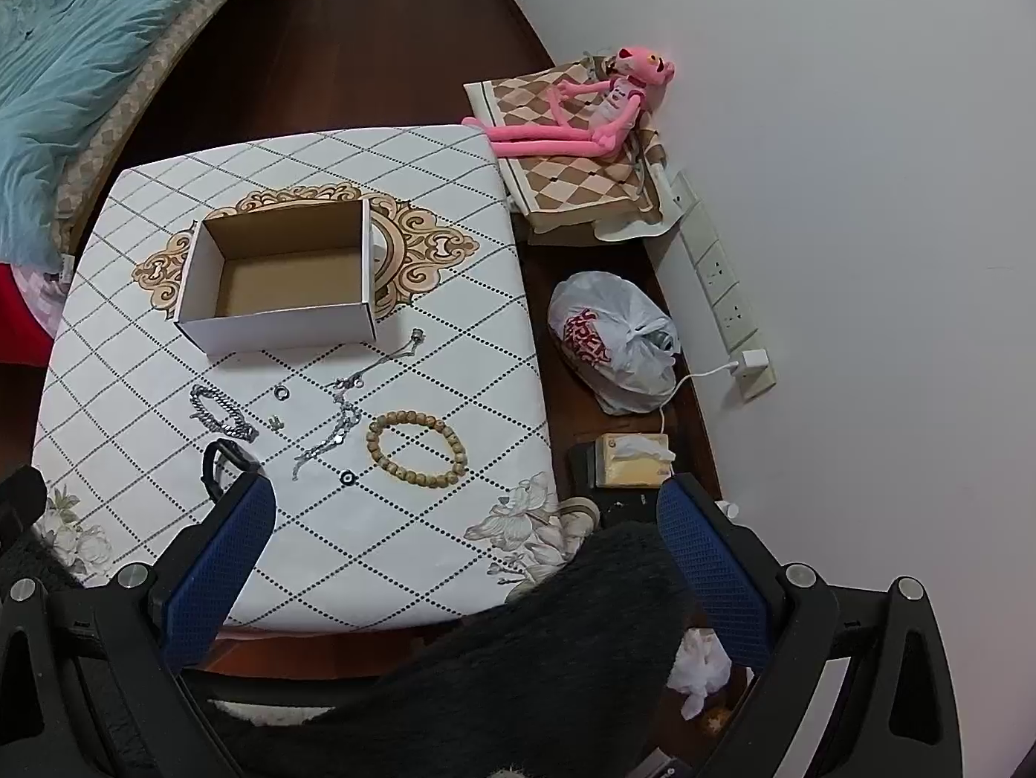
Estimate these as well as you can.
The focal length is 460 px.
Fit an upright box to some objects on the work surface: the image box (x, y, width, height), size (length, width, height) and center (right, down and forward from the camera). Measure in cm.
white cardboard box: [173, 199, 202, 157]; [18.8, 14.1, 6.8]; [-22.7, -10.4, 38.2] cm

